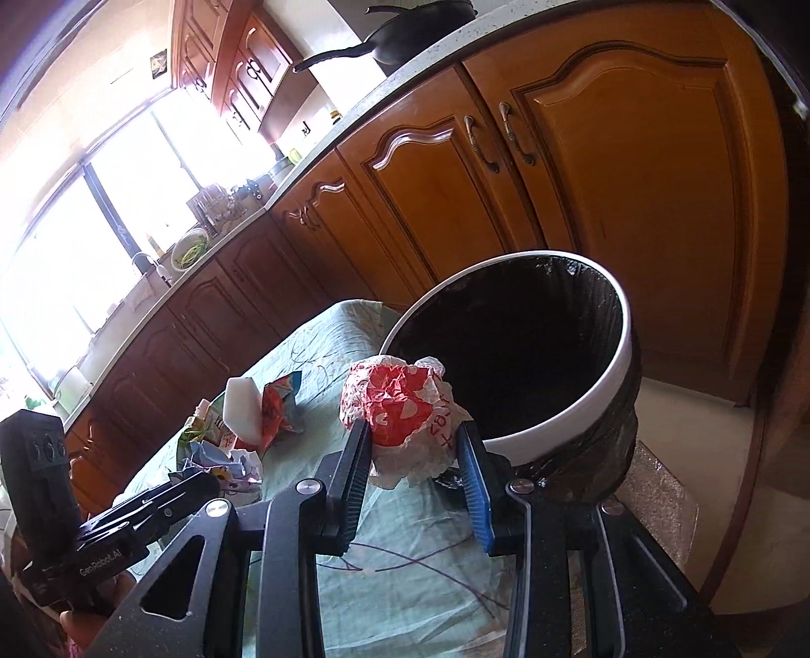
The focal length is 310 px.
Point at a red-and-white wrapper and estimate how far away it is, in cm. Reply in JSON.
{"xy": [411, 412], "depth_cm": 11.8}
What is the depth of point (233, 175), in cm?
161.3
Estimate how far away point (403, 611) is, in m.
0.123
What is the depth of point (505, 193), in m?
0.480
